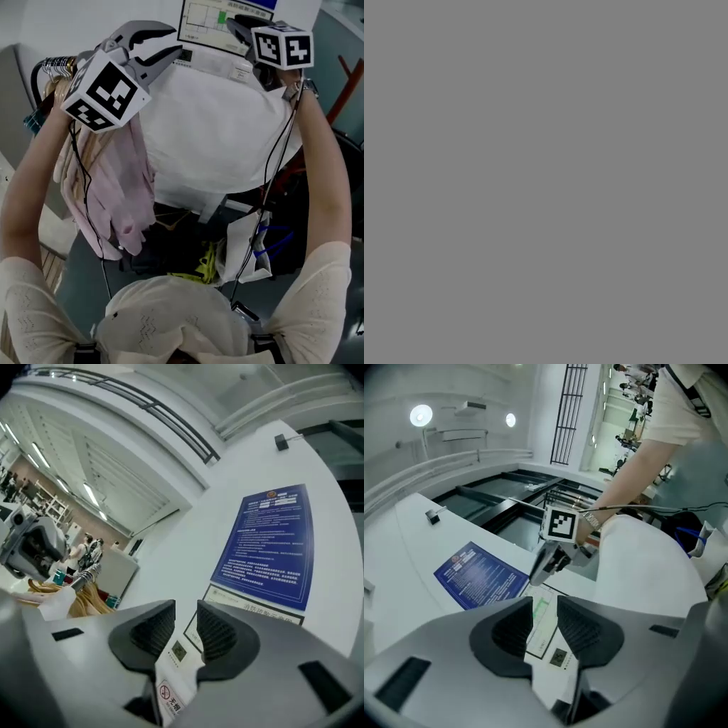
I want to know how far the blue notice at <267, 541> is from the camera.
about 287 mm

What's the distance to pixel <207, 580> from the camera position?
about 395 mm

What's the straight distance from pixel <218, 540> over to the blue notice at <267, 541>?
about 215 mm

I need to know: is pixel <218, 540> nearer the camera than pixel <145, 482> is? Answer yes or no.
yes

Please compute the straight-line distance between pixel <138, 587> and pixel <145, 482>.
about 1522 mm

